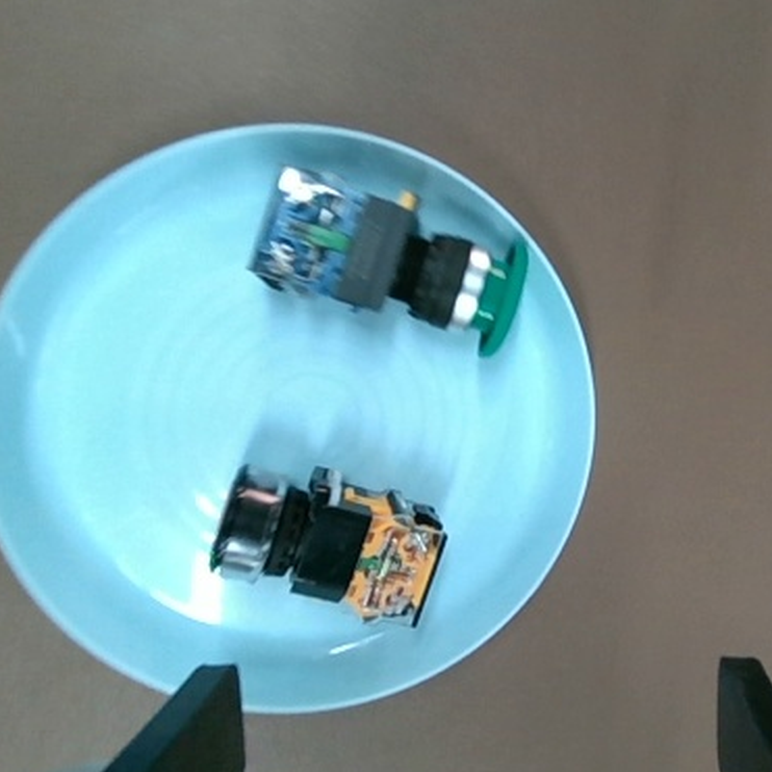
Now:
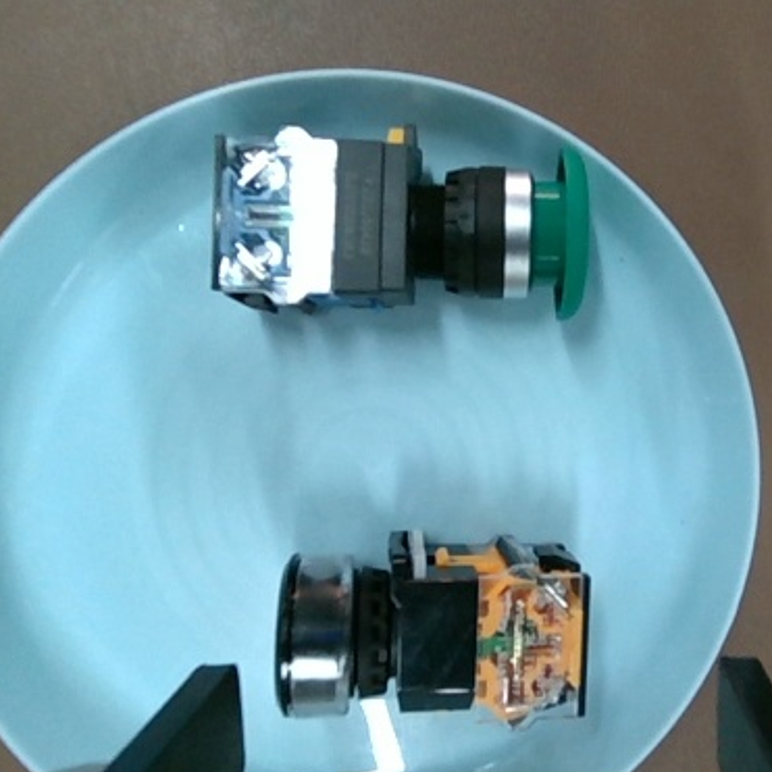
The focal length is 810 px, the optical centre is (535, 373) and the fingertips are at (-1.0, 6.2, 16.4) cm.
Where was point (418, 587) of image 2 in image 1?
[329, 511]
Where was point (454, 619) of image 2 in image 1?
[348, 539]
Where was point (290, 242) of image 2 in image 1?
[312, 253]
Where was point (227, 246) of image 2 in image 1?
[266, 242]
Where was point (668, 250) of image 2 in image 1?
[569, 330]
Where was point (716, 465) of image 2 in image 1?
[555, 486]
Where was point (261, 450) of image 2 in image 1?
[237, 381]
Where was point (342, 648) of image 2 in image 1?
[266, 539]
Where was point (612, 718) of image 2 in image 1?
[432, 636]
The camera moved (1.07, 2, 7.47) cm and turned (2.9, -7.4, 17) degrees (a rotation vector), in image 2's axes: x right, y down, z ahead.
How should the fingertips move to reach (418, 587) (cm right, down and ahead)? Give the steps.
In image 1: (329, 511)
Lens distortion: small
Without the rotation = (329, 511) rotated by (-2.9, 7.4, -17) degrees = (489, 588)
Disparity in x = 489 - 418 = 71 px
Pixels from centre = 489 - 535 = -46 px
Depth = (focal length * move right - pixels from centre * move ahead) / disparity = (810 * 1.07 - (-46) * 7.47) / 71 = (866.7 - (-343.62)) / 71 = 1210.32 / 71 = 17.0 cm
Right of the camera = (x - centre x) * depth / focal length = (418 - 535) * 17.0 / 810 = -2.5 cm
Down from the camera = (y - centre y) * depth / focal length = (587 - 373) * 17.0 / 810 = 4.5 cm
From the fingertips = (right, down, depth) - fingertips = (-2.5, 4.5, 17.0) - (-1.0, 6.2, 16.4) = (-1.5, -1.7, 0.6) cm
Would closing now pinch that exact spot? maybe
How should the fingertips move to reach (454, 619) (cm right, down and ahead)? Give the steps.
In image 1: (348, 539)
Lens distortion: small
Without the rotation = (348, 539) rotated by (-2.9, 7.4, -17) degrees = (514, 611)
Disparity in x = 514 - 454 = 60 px
Pixels from centre = 514 - 535 = -21 px
Depth = (focal length * move right - pixels from centre * move ahead) / disparity = (810 * 1.07 - (-21) * 7.47) / 60 = (866.7 - (-156.87)) / 60 = 1023.57 / 60 = 17.1 cm
Right of the camera = (x - centre x) * depth / focal length = (454 - 535) * 17.1 / 810 = -1.7 cm
Down from the camera = (y - centre y) * depth / focal length = (619 - 373) * 17.1 / 810 = 5.2 cm
From the fingertips = (right, down, depth) - fingertips = (-1.7, 5.2, 17.1) - (-1.0, 6.2, 16.4) = (-0.7, -1.0, 0.7) cm
Would closing now pinch that exact spot? maybe
